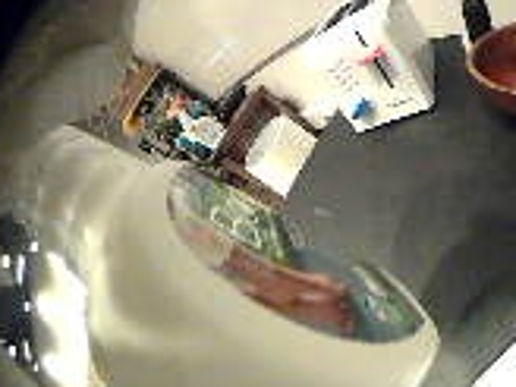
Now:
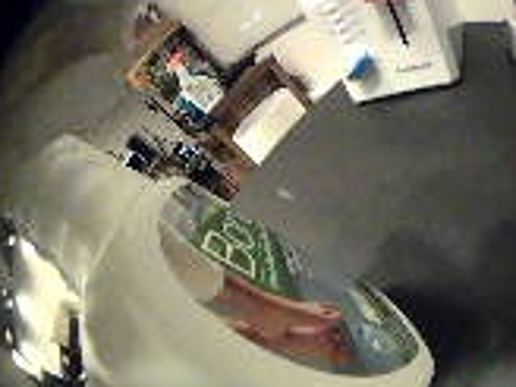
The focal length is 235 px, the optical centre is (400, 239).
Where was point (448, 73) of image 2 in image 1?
[426, 102]
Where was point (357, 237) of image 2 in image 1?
[386, 236]
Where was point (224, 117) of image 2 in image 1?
[232, 151]
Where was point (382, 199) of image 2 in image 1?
[397, 207]
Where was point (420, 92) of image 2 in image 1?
[407, 119]
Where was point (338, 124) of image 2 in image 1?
[349, 152]
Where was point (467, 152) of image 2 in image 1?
[449, 165]
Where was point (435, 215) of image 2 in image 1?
[435, 213]
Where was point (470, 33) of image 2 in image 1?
[437, 54]
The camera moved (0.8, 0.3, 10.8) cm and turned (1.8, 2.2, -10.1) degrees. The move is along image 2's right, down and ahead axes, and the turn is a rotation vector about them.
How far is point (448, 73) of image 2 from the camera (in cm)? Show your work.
Match in image 1: (426, 102)
Lens distortion: too large to triangulate
Depth ≈ 25.1 cm
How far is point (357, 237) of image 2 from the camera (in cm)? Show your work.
Match in image 1: (386, 236)
Lens distortion: small
Without the rotation = (386, 236) rotated by (-1.8, -2.2, 10.1) degrees = (377, 240)
Shift in x = 377 - 357 = 20 px
Pixels from centre = 377 - 400 = -23 px
Depth = (focal length · move right - pixels from centre · move ahead) / shift = (235 · 0.8 - (-23) · 10.8) / 20 = (188 - (-248.4)) / 20 = 436.4 / 20 = 21.8 cm
